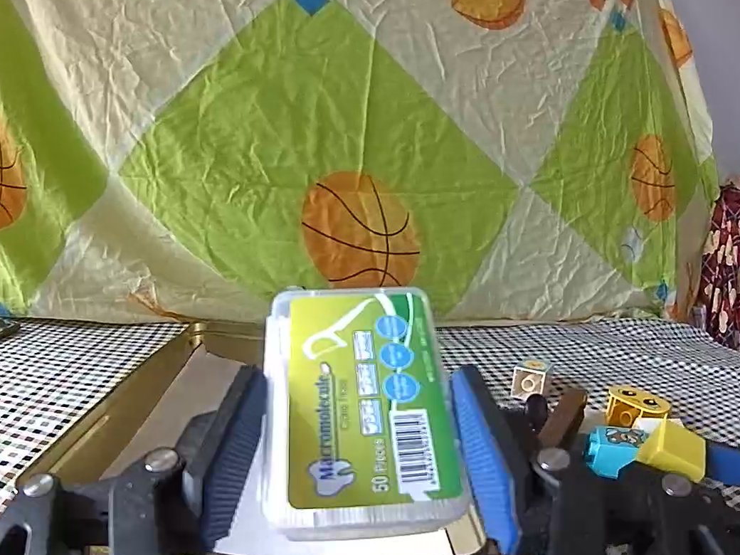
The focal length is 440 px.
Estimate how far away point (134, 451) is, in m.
0.234
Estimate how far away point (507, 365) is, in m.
0.475
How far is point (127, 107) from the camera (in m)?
0.452
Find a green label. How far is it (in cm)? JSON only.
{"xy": [371, 425], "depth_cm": 10.7}
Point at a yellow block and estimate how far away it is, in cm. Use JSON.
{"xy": [672, 448], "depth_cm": 14.0}
